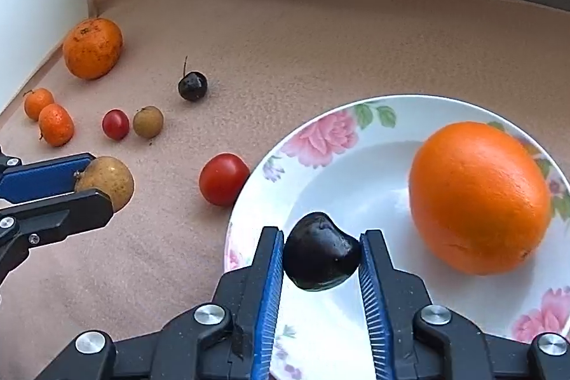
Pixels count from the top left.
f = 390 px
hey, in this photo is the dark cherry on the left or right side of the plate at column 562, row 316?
left
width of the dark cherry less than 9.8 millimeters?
no
